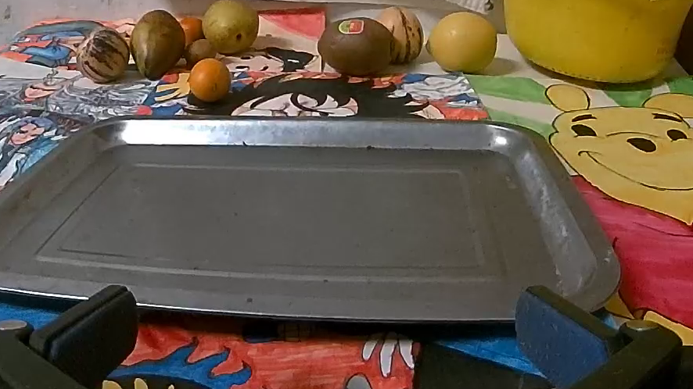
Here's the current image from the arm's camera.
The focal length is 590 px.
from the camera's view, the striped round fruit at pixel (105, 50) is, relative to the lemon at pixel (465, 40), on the left.
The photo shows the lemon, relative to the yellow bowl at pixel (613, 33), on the left.
